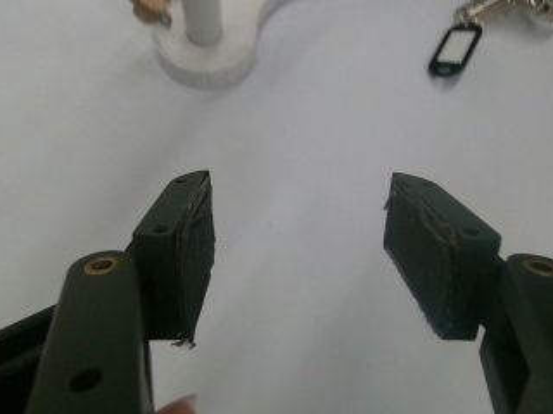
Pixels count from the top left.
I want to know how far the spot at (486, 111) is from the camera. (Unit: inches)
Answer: Its depth is about 9.1 inches.
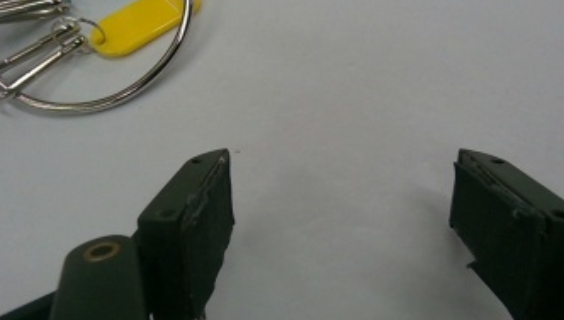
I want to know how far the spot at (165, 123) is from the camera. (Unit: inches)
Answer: Its depth is about 5.3 inches.
